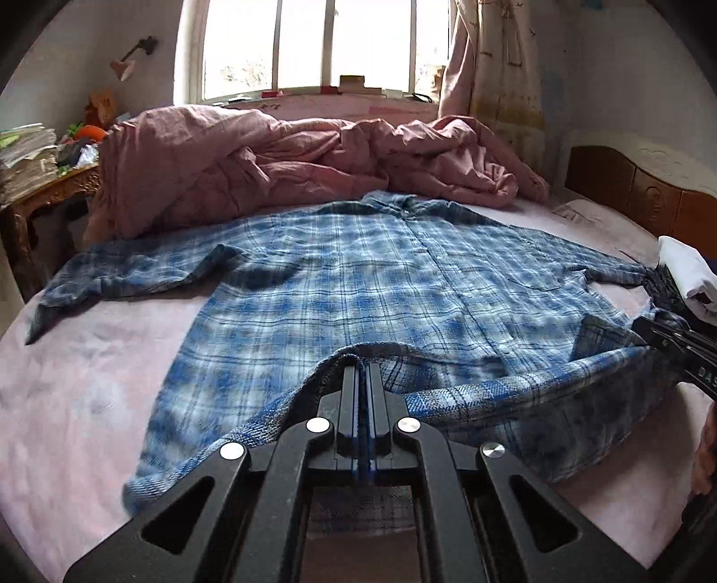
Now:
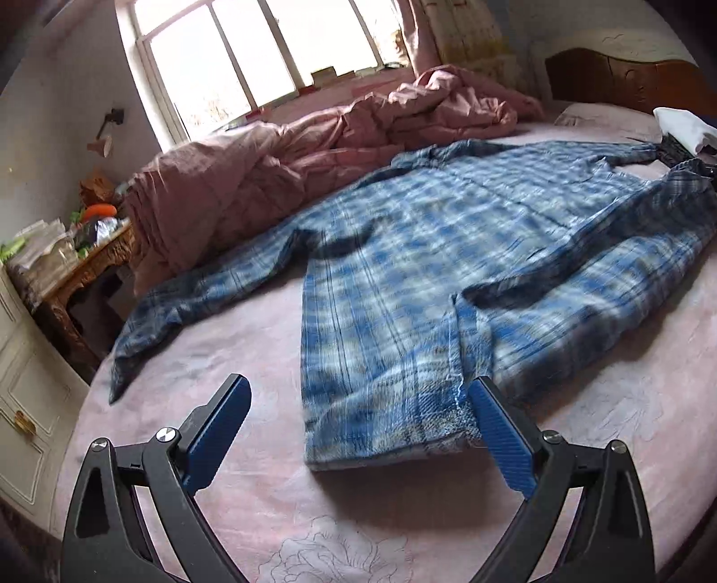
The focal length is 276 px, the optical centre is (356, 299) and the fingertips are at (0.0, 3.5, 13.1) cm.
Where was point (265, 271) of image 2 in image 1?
[183, 274]
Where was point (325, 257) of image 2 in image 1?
[237, 284]
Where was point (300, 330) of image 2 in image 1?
[173, 359]
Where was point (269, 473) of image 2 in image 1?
[107, 479]
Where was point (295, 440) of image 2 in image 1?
[133, 461]
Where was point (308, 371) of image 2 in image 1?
[159, 407]
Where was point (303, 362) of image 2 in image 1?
[159, 395]
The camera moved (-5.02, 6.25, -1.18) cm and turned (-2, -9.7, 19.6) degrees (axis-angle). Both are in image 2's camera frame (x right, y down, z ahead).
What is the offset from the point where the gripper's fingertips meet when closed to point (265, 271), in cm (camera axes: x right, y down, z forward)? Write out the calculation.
In image 1: (183, 274)
Lens distortion: too large to triangulate
Depth ≈ 34.4 cm
Right of the camera ≈ -11.9 cm
Down from the camera ≈ -3.7 cm
Offset = (right, down, depth) − fingertips = (-11.9, -3.7, 34.4) − (0.0, 3.5, 13.1) = (-11.9, -7.2, 21.3) cm
Is that point where the fingertips would close? no
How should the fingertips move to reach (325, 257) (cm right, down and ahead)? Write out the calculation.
In image 1: (237, 284)
Lens distortion: small
Without the rotation = (237, 284) rotated by (2, 9.7, -19.6) degrees = (288, 307)
Parallax in y = 307 − 257 = 50 px
Pixels from centre = 307 − 299 = 8 px
Depth = (focal length × move down − pixels from centre × move ahead) / parallax = (276 × 6.25 − 8 × (-1.18)) / 50 = (1725 − (-9.44)) / 50 = 1734.44 / 50 = 34.7 cm
Right of the camera = (x − centre x) × depth / focal length = (325 − 356) × 34.7 / 276 = -3.9 cm
Down from the camera = (y − centre y) × depth / focal length = (257 − 299) × 34.7 / 276 = -5.3 cm
Offset = (right, down, depth) − fingertips = (-3.9, -5.3, 34.7) − (0.0, 3.5, 13.1) = (-3.9, -8.8, 21.6) cm
Is that point where the fingertips would close? no
